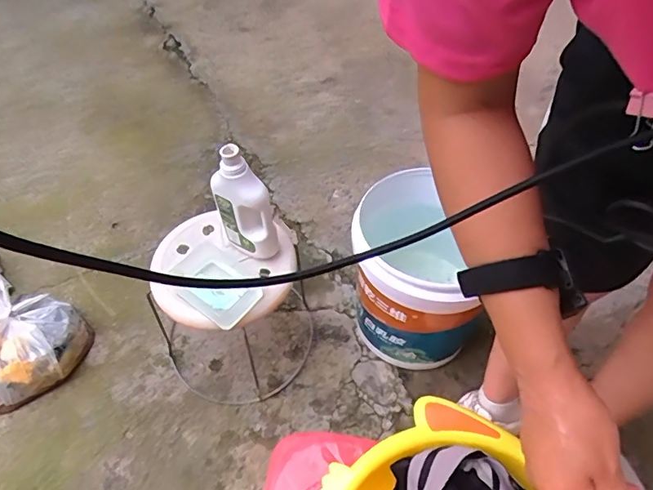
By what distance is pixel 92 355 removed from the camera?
3.591 ft

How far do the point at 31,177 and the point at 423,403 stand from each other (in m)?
1.527

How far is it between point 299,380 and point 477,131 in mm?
815

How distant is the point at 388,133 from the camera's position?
1545mm

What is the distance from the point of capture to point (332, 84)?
174.4 cm

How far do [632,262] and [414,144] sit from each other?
903 mm

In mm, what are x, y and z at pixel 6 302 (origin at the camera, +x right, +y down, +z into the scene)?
(-758, 137, 1058)

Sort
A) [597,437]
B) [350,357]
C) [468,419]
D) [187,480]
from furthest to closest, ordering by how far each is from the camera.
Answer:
1. [350,357]
2. [187,480]
3. [468,419]
4. [597,437]

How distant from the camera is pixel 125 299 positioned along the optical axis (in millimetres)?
1213

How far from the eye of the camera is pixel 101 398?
1027mm

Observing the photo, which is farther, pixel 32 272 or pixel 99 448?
pixel 32 272

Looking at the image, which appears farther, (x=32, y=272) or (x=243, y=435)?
(x=32, y=272)

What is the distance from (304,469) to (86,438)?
0.696 meters

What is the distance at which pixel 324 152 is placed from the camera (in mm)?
1549

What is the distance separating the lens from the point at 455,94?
351 mm

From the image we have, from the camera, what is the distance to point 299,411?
40.07 inches

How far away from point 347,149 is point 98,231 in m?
0.817

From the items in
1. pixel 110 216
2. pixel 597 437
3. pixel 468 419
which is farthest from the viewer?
pixel 110 216

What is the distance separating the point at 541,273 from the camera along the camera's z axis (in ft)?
1.174

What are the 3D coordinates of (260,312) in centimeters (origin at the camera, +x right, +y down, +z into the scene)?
(-11.8, 12.0, 83.5)

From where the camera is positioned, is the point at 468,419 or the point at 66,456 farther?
the point at 66,456

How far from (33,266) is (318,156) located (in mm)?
911

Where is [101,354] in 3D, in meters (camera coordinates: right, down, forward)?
(-0.546, 0.264, 1.101)
